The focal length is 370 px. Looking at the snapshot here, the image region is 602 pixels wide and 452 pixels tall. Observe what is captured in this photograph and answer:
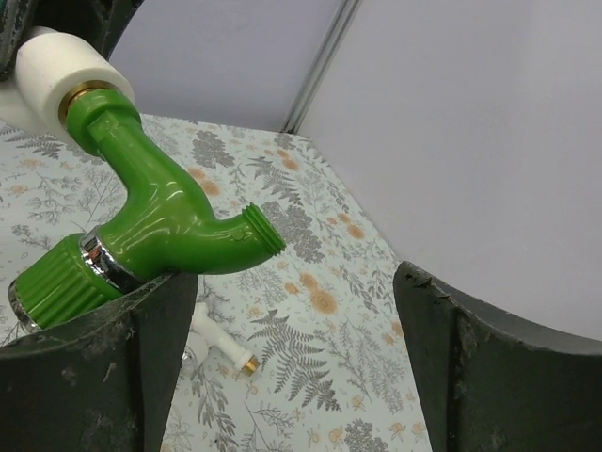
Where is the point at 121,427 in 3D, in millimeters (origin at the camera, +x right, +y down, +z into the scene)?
(-42, 47, 87)

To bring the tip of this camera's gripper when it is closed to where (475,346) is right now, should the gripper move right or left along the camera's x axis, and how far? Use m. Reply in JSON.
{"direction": "right", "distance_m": 0.042}

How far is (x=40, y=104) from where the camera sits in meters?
0.14

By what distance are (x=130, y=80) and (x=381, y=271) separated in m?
0.62

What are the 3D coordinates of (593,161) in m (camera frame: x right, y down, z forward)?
(0.402, -0.090, 0.500)

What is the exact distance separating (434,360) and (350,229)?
650 mm

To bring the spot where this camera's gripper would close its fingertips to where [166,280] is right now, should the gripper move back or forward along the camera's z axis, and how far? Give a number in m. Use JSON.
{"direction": "back", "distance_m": 0.028}

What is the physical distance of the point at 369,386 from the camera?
1.646 ft

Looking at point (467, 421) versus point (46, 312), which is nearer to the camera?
point (467, 421)

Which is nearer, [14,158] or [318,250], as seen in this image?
[14,158]

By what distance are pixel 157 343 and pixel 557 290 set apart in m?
0.61

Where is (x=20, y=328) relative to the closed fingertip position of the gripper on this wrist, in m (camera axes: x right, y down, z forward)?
(-0.280, 0.084, 0.219)

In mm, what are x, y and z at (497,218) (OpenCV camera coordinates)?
(326, -14, 604)

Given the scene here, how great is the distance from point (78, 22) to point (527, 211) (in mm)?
608

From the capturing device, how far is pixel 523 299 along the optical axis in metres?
0.58

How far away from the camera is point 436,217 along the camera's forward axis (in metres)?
0.69

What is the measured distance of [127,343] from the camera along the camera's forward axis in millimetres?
90

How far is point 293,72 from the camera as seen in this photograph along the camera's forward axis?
88.8 cm

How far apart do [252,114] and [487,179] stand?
1.878 feet

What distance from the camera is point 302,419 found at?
42.8 centimetres

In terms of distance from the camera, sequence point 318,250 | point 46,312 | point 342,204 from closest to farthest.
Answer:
point 46,312 → point 318,250 → point 342,204

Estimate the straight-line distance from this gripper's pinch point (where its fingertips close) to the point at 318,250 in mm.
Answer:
512

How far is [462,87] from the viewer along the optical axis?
0.64 meters

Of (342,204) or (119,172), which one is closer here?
(119,172)

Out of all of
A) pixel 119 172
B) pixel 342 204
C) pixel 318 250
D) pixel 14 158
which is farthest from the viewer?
pixel 342 204

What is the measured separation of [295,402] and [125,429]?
388 millimetres

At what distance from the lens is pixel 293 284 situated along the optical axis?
57.5cm
